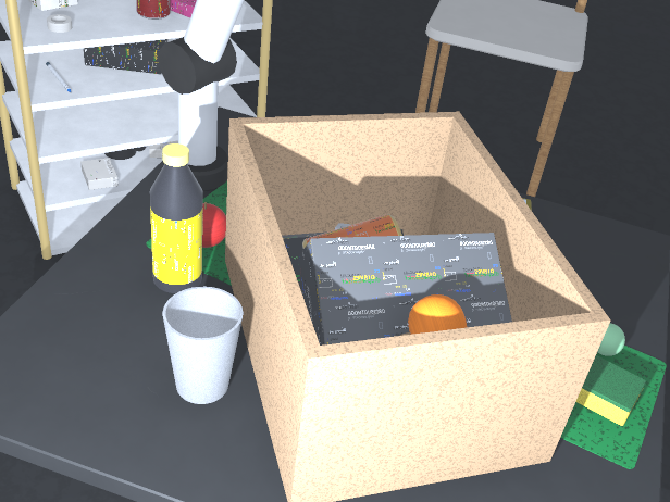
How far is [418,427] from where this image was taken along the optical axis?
0.813 metres

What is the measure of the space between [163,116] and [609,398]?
1445 mm

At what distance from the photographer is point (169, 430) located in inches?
35.72

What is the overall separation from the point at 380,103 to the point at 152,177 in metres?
1.698

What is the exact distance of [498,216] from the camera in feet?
3.175

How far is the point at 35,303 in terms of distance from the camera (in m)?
1.038

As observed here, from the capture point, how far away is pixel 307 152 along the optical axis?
1.045 meters

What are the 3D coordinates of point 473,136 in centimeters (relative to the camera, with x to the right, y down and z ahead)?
(17.4, -14.4, 103.5)

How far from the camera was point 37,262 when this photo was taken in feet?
6.713

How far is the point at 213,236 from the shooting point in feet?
3.689

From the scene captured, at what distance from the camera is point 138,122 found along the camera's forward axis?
2059 millimetres

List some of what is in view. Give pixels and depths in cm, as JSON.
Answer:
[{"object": "bottle", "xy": [176, 223], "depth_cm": 100.6}, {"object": "sponge", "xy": [610, 390], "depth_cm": 97.5}, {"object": "ball", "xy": [612, 341], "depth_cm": 104.0}, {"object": "cup", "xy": [202, 355], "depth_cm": 87.9}]

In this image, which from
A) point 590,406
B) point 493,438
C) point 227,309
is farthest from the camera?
point 590,406

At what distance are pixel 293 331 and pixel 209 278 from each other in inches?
14.74

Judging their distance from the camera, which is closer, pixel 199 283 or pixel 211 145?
pixel 199 283

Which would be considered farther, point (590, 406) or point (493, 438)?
point (590, 406)

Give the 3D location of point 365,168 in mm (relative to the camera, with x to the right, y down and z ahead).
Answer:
(41, -107, 1085)

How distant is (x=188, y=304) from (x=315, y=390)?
248 millimetres
